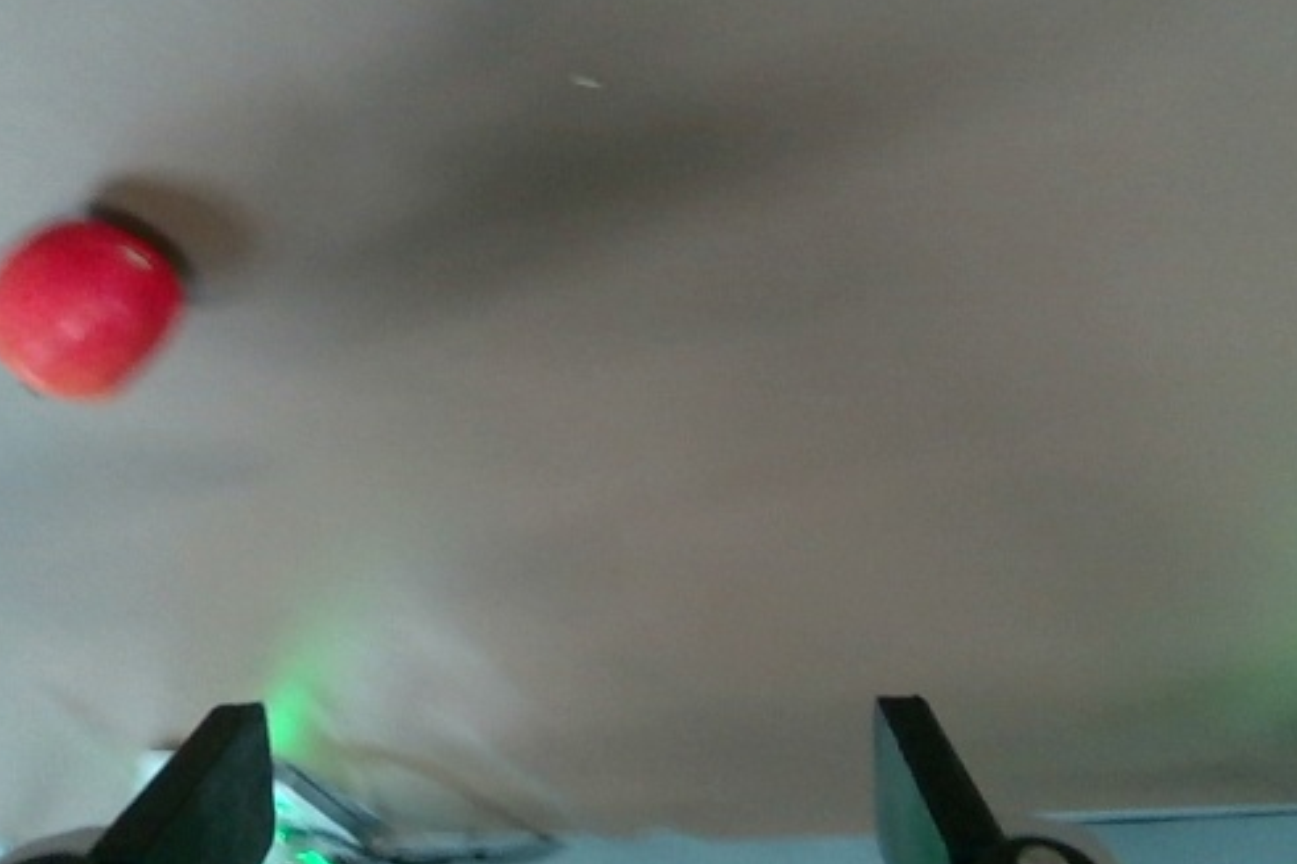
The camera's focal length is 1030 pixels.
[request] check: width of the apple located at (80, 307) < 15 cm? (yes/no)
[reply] yes
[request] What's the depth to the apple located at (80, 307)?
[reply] The depth of the apple located at (80, 307) is 41 cm.
